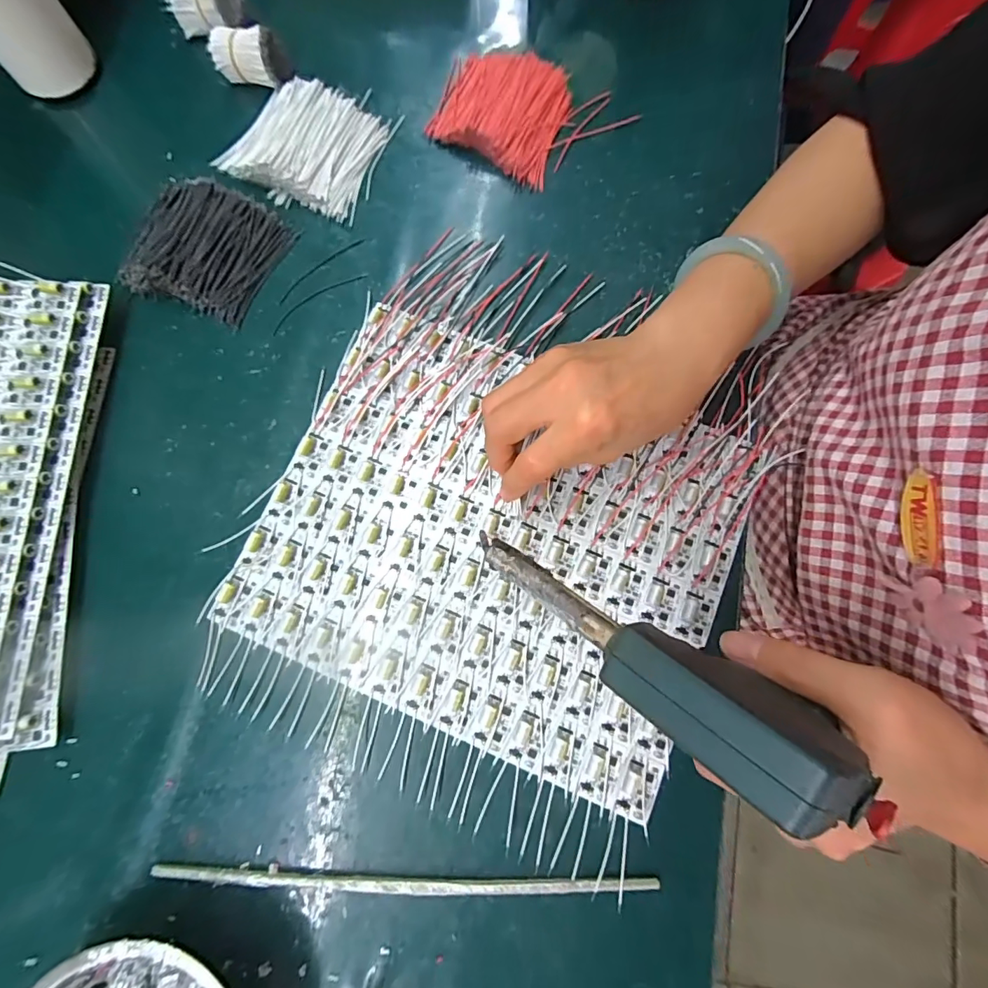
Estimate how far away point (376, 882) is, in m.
0.261
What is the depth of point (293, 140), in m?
0.352
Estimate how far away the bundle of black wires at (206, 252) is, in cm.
34.5
